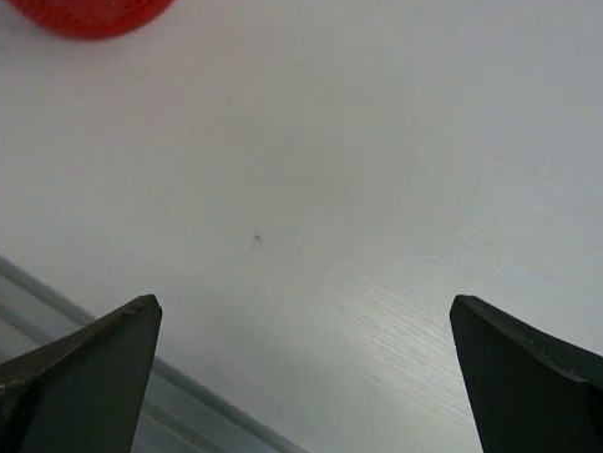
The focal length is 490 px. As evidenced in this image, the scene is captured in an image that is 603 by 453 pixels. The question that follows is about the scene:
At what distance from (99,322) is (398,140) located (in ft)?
1.06

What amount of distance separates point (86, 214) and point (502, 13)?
0.40 m

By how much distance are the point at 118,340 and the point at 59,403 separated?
28 millimetres

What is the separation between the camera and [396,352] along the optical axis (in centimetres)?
36.3

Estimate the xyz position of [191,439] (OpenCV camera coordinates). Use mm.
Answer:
(-80, 156, 356)

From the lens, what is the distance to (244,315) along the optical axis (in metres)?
0.38

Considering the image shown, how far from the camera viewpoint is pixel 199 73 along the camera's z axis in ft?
1.40

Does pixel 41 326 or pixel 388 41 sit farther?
pixel 388 41

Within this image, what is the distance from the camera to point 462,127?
40.3 cm

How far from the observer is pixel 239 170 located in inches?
15.90

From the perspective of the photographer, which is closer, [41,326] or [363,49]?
[41,326]

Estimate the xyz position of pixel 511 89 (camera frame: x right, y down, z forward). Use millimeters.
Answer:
(178, -116, 410)

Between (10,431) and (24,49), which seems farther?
(24,49)

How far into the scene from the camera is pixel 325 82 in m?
0.42

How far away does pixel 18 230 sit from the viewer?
15.83 inches

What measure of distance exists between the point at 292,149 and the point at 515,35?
0.22 m

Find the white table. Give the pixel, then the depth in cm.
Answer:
(404,112), 40.9 cm

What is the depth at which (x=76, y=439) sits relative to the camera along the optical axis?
9.8cm
